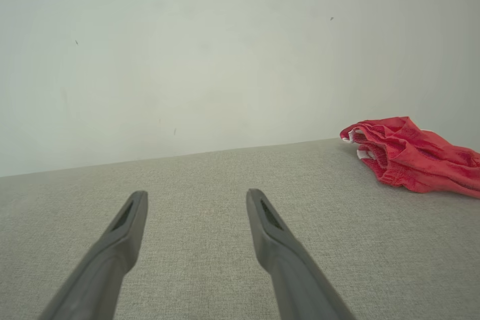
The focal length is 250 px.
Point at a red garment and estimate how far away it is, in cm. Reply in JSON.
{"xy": [417, 159], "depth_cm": 26.1}
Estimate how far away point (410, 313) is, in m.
0.173
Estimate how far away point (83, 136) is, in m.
0.676
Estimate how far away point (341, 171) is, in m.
0.334
